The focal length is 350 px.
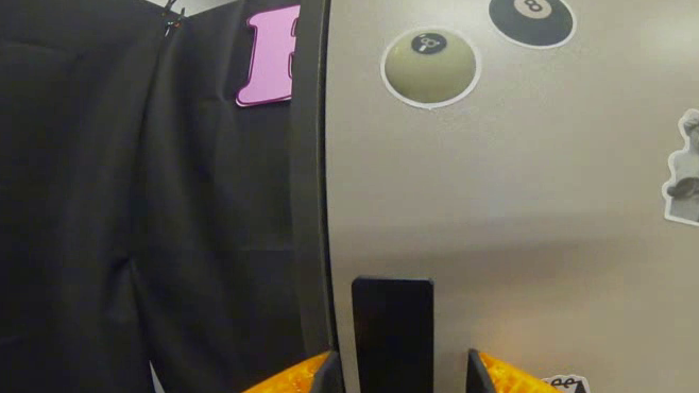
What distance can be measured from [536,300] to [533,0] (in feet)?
0.559

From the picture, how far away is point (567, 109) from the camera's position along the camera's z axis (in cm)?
12.5

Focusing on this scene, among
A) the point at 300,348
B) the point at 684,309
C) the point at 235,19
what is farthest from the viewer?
the point at 235,19

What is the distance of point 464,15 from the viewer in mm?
140

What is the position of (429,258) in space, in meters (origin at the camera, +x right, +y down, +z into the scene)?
(0.033, 0.029, 0.136)

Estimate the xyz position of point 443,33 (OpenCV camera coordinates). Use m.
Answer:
(0.042, -0.090, 0.142)

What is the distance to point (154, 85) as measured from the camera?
95.0 centimetres

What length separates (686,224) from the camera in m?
0.101

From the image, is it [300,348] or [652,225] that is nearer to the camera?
[652,225]

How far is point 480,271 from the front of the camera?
0.426ft

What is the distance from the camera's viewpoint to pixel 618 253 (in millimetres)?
112

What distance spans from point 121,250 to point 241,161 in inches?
19.10

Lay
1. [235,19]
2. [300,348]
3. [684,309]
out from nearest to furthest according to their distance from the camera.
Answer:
[684,309]
[300,348]
[235,19]

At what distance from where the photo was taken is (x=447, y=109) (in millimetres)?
138

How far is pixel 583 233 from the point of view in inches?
4.66

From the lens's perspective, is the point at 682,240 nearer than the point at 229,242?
Yes

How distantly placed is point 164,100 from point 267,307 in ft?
2.554

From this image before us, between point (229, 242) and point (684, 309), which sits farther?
point (229, 242)

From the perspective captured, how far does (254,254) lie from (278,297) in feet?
0.456

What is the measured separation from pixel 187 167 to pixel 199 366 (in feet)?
2.201

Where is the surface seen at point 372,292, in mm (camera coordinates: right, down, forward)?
(9, 44, 133)

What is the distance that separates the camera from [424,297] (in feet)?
0.419
